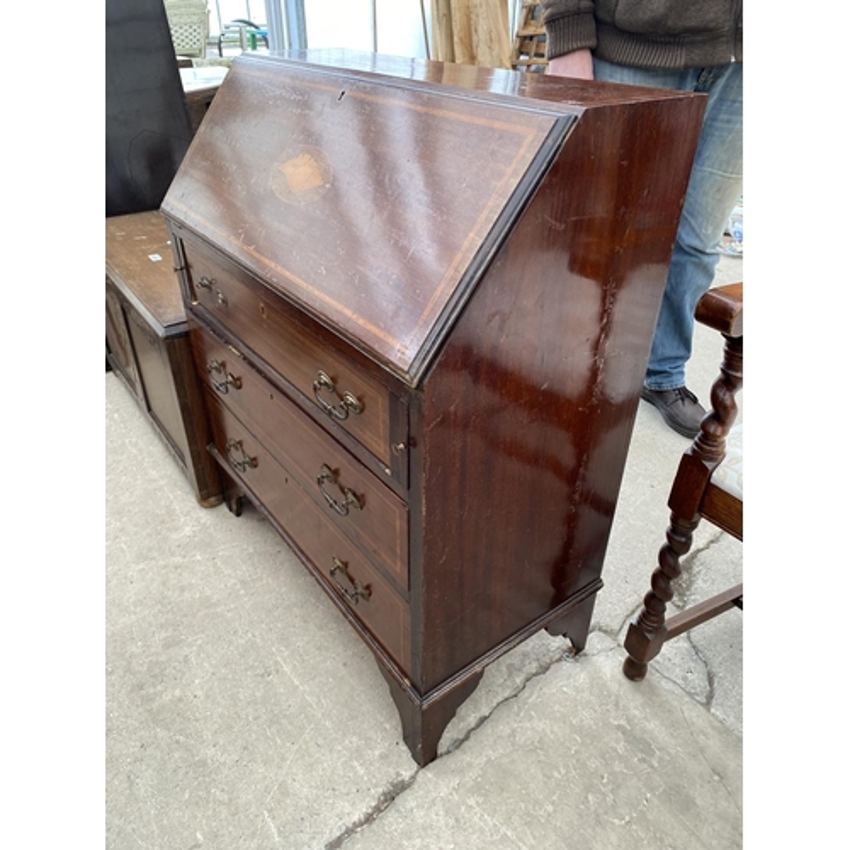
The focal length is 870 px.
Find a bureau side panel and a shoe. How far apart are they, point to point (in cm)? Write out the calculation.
Bureau side panel: at (546, 390), depth ~ 124.9 cm
Shoe: at (677, 408), depth ~ 241.0 cm
Gap in the image plane ~ 52.5 cm
Depth gap = 241.0 - 124.9 = 116.1 cm
Total distance = sqrt(gap in the image plane**2 + depth gap**2) = sqrt(52.5**2 + 116.1**2) = 127.4 cm
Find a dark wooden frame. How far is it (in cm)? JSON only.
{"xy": [697, 495], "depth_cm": 141.5}
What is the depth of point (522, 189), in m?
1.062
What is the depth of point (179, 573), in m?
1.943
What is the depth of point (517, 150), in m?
1.082
